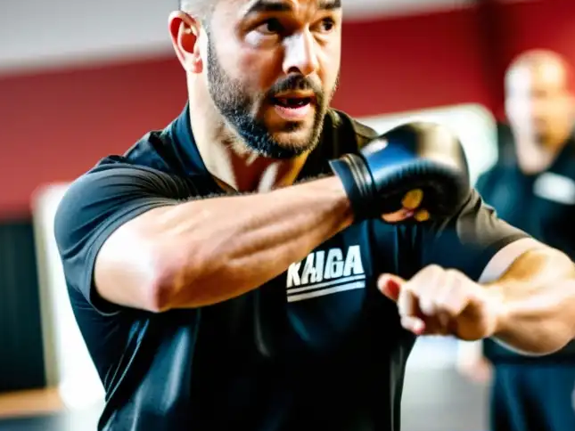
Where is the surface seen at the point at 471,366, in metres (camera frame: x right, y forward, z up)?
(0.58, 2.95, -0.48)

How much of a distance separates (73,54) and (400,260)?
4.52 meters

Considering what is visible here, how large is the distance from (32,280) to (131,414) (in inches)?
252

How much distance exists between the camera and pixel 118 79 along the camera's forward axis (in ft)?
16.4

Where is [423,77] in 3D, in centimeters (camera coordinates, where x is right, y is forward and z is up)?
(102, 699, 103)

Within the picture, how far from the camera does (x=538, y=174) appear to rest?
2.67m

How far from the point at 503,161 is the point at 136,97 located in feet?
8.29

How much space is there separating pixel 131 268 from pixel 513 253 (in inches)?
20.7

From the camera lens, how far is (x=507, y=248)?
129cm

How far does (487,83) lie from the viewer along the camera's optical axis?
23.5 feet

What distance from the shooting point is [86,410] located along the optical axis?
25.9 feet

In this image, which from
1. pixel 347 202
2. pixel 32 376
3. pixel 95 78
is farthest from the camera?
pixel 32 376

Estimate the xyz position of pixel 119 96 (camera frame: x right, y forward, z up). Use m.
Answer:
(-0.96, 5.46, 0.68)

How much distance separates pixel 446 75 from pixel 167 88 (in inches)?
122

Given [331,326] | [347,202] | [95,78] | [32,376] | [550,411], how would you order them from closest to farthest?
1. [347,202]
2. [331,326]
3. [550,411]
4. [95,78]
5. [32,376]

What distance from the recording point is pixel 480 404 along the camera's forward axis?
6052 millimetres

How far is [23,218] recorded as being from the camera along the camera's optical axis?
747 centimetres

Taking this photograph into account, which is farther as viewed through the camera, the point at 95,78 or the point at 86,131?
the point at 86,131

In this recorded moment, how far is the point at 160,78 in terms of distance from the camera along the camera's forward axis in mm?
4662

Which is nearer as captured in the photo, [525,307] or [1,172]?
[525,307]

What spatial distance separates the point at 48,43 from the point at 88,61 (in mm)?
1285

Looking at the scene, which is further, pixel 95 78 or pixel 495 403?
pixel 95 78

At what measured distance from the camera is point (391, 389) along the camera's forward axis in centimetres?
138
